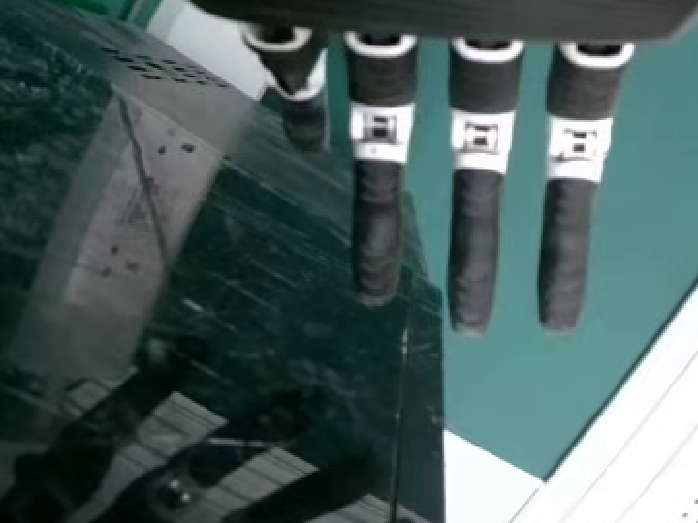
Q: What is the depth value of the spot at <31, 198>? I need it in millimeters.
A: 189 millimeters
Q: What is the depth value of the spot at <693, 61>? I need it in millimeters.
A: 639 millimeters
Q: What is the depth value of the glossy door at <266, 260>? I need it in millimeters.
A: 239 millimeters
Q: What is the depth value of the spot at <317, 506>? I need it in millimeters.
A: 146 millimeters
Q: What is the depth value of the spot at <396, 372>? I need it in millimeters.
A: 216 millimeters
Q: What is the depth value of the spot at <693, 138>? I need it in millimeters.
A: 657 millimeters
